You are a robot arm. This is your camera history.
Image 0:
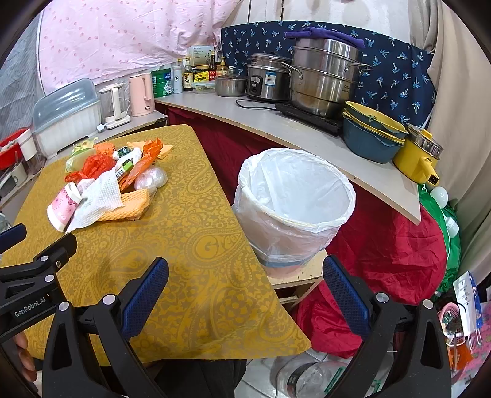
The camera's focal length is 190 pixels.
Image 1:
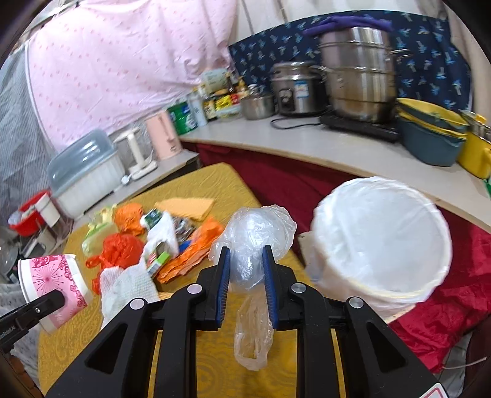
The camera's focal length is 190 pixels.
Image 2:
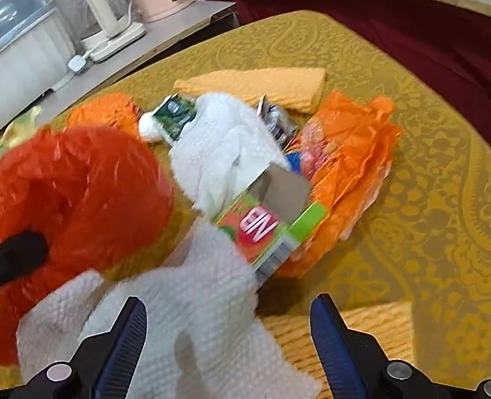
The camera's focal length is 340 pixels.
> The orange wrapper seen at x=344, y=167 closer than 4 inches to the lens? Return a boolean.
False
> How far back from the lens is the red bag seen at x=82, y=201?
I'd say 5.8 inches.
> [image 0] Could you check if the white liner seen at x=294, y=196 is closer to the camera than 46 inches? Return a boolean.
True
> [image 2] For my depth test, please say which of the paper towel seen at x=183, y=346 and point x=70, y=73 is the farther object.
Farther: point x=70, y=73
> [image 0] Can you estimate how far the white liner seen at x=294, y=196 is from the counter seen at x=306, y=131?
Roughly 9.5 inches in a straight line.
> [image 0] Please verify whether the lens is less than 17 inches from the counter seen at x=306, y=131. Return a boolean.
False
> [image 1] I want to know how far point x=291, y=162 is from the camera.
Looks like 24.5 inches.
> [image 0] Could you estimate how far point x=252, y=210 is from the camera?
It's 13.2 inches away.
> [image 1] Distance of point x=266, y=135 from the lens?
Maybe 24.8 inches.
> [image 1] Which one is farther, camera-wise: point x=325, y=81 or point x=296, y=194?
Point x=296, y=194 is deeper.
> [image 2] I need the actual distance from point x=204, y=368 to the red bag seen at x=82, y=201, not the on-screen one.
It comes to 3.7 inches.
